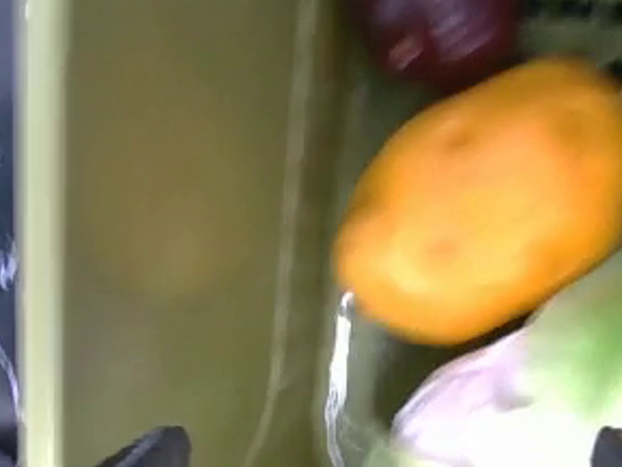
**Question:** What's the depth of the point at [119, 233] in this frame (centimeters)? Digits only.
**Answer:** 16.9

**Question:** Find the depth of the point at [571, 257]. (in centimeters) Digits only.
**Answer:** 21.4

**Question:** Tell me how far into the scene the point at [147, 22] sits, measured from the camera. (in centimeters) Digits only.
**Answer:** 17.2

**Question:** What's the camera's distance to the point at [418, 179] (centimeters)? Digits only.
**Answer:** 21.9

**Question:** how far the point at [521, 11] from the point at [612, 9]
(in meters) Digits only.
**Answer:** 0.026

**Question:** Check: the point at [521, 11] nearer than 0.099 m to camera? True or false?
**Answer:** false

